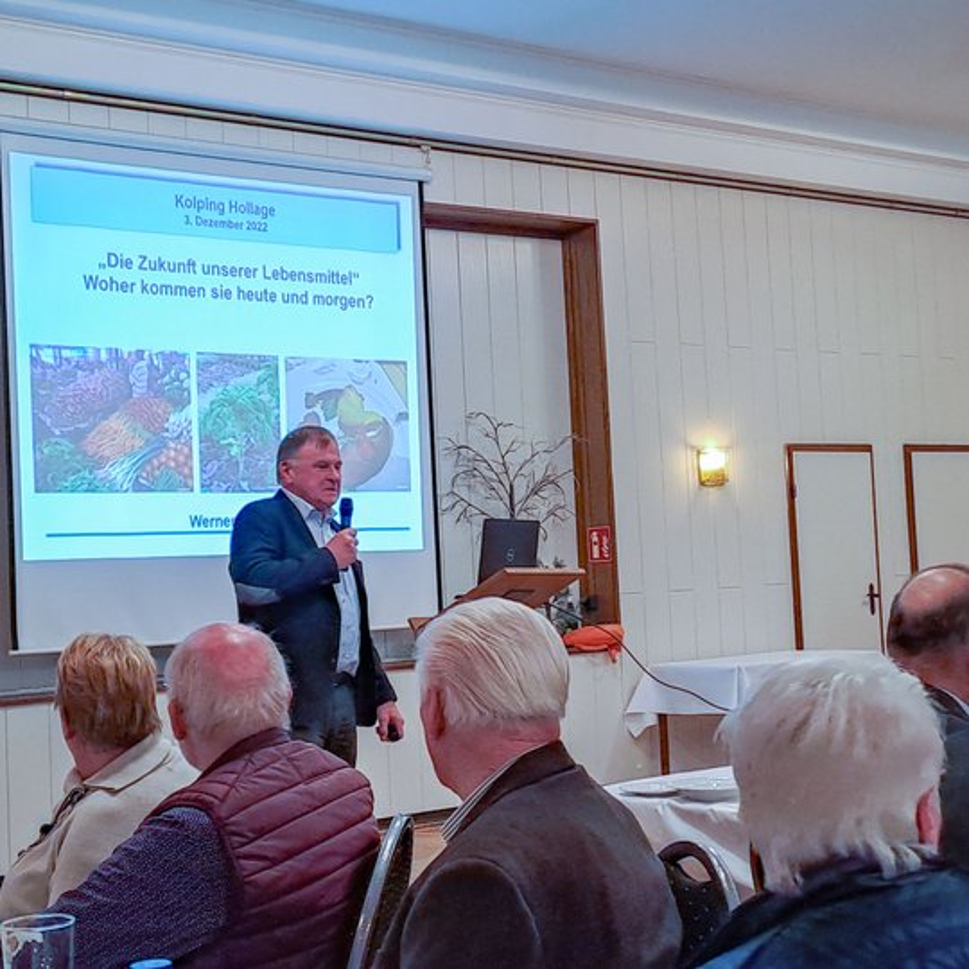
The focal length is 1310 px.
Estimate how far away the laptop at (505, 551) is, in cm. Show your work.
Endpoints: (487, 518), (487, 579)
Physical span: about 26.7 cm
Span in the image = 579 - 518 = 61 px
Depth = focal length * physical span / span in the image = 1310 * 26.7 / 61 = 573.4 cm
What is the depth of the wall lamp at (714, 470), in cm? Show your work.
Endpoints: (713, 447), (713, 488)
Physical span: about 23.1 cm
Span in the image = 488 - 447 = 41 px
Depth = focal length * physical span / span in the image = 1310 * 23.1 / 41 = 738.1 cm
